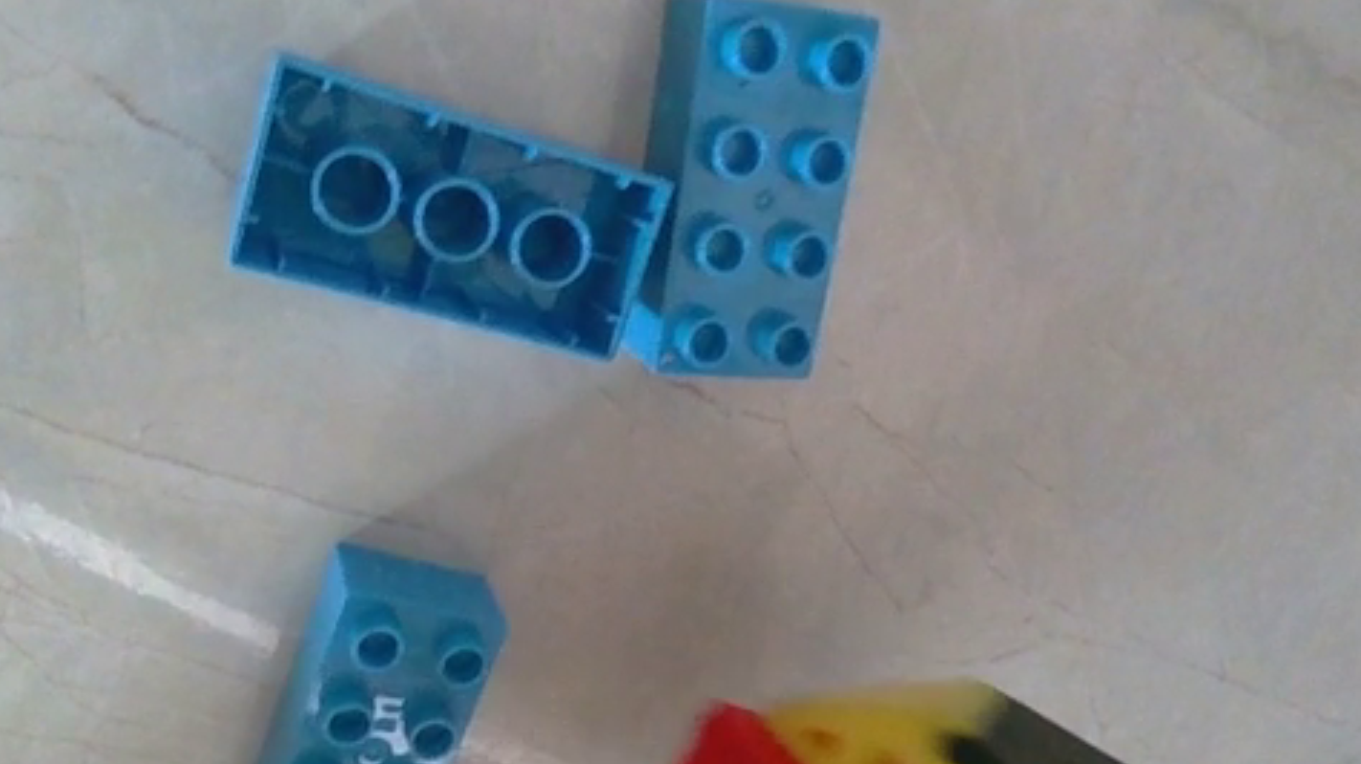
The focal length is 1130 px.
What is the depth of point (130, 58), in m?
0.172
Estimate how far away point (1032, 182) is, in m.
0.230
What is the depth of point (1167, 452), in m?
0.271
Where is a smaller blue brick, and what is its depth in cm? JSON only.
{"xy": [762, 78], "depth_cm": 18.0}
